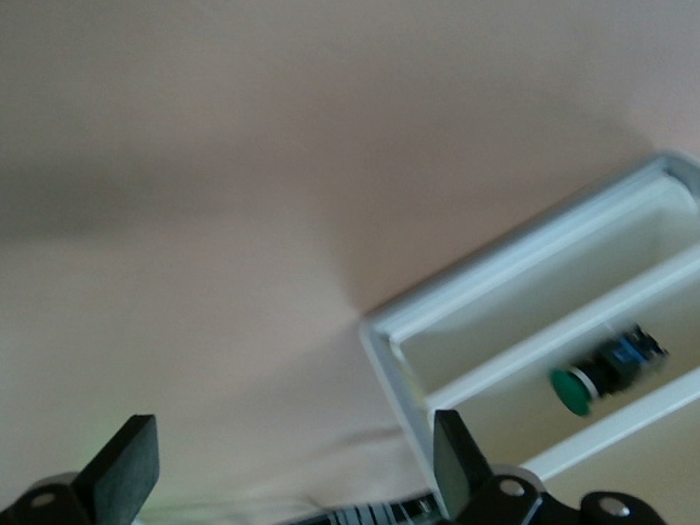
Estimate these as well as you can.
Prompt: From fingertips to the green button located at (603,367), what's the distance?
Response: 295 mm

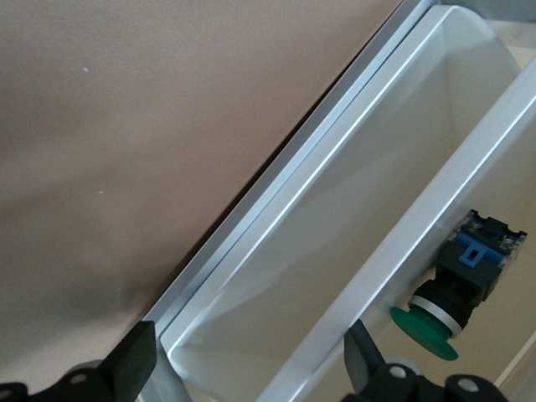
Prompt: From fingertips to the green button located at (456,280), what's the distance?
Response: 117 mm

